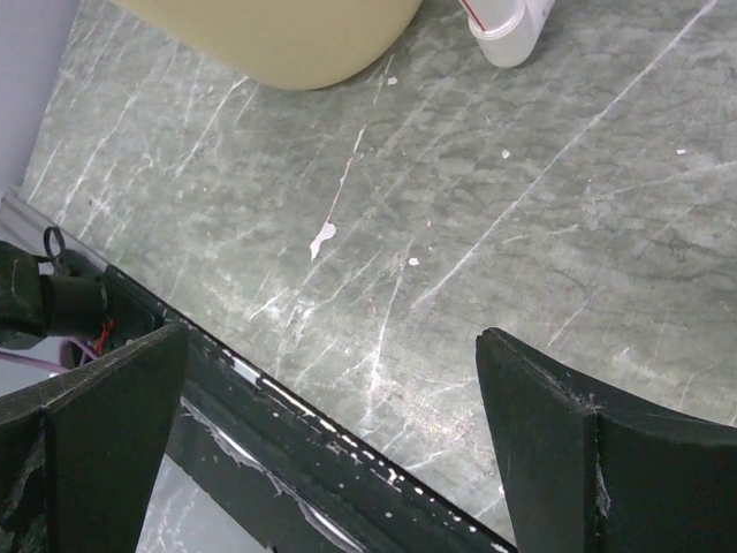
### the depth at pixel (x=565, y=313) (inches)?
Approx. 12.0 inches

### How far away from the viewer does pixel (x=534, y=191) sit (inches)?
Approx. 12.7 inches

### Pixel (x=561, y=229) — depth (inches)?
Approx. 12.3 inches

### What's the range from the camera to pixel (x=40, y=232) (inches)?
Approx. 24.3 inches

### Please report the distance between the lens and pixel (x=357, y=404). [inches]
Approx. 14.5 inches

### What's the z-distance of pixel (x=59, y=90) from the camera (inches)?
Approx. 25.1 inches

### Give the 3D distance separating pixel (x=374, y=243) and pixel (x=561, y=229). [inches]
Approx. 5.2 inches

